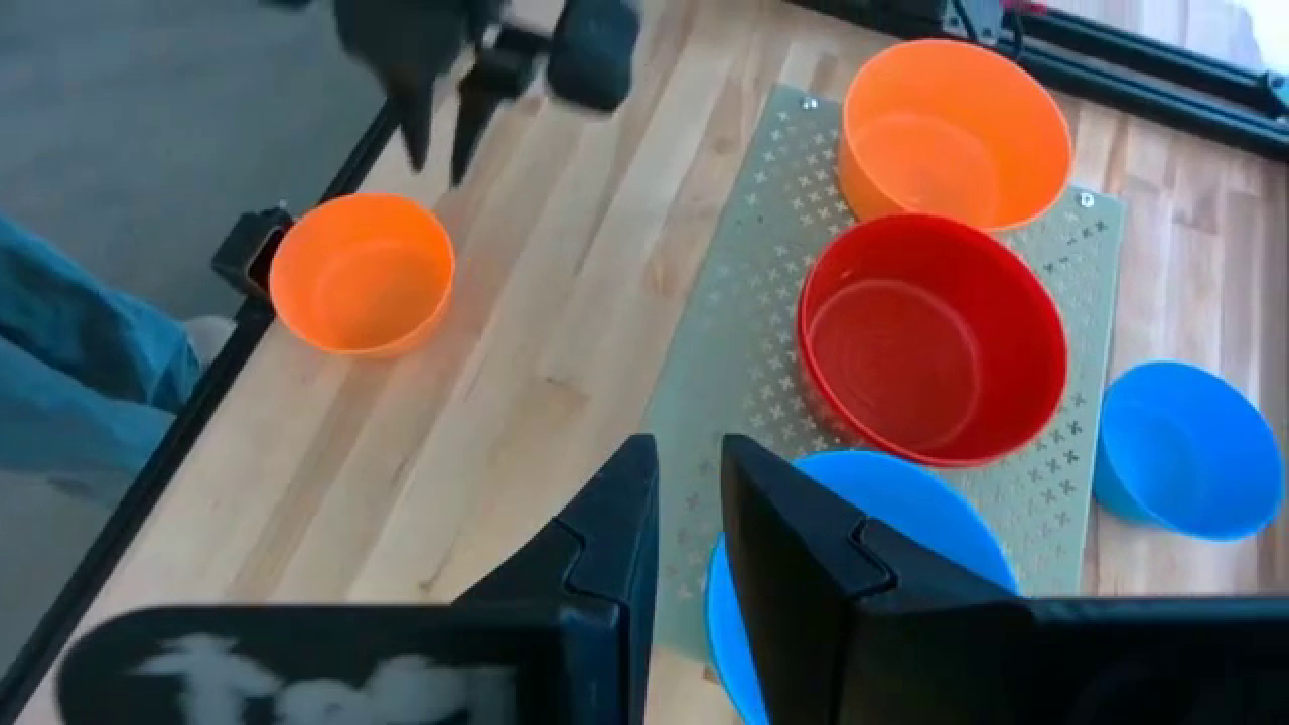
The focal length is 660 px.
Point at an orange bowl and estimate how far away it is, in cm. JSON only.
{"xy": [359, 274], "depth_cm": 47.5}
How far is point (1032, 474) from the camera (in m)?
0.319
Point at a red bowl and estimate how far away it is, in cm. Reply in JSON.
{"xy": [929, 319], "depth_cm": 33.2}
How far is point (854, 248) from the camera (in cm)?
31.1
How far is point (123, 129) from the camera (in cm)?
145.4
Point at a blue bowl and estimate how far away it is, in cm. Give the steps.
Location: (1189, 476)
Endpoints: (1182, 532), (1201, 371)
Apparent size = sqrt((1201 - 1182)^2 + (532 - 371)^2) = 162 px
Actual size ≈ 11.1 cm
Depth = focal length * actual size / apparent size = 660 * 11.1 / 162 = 45.2 cm
